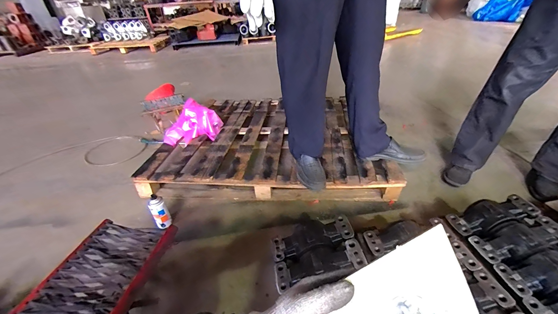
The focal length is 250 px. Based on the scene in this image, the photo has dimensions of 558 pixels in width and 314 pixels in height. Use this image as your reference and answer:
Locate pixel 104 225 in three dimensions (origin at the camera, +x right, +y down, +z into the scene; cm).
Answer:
(-53.9, 21.2, 76.3)

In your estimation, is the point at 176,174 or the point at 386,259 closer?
the point at 386,259

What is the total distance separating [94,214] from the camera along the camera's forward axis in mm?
1100

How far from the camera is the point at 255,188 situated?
1098mm

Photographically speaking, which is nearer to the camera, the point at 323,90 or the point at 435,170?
the point at 323,90

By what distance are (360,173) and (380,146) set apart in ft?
0.47

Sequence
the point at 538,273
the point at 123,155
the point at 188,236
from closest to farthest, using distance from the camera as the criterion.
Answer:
the point at 538,273
the point at 188,236
the point at 123,155

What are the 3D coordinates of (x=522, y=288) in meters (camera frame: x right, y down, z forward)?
(0.581, 0.314, 0.586)

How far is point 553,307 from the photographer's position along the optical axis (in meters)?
0.54

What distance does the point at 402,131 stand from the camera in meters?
1.55

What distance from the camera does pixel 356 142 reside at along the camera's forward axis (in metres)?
1.07

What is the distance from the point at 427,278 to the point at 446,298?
0.03 metres

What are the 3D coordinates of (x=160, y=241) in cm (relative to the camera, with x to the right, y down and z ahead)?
(-33.0, 23.6, 68.7)

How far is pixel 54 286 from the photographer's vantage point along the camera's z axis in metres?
0.60

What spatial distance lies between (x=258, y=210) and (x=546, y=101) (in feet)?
5.74

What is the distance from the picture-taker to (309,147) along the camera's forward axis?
1052mm

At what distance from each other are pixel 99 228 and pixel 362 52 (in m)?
1.01

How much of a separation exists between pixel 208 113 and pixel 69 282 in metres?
1.07

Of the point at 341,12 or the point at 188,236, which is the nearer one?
the point at 341,12

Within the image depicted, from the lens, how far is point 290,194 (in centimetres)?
112.5

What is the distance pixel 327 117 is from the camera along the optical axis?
155.7 cm

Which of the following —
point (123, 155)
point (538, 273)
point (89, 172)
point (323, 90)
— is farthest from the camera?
point (123, 155)

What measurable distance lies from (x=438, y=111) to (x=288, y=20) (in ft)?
5.25
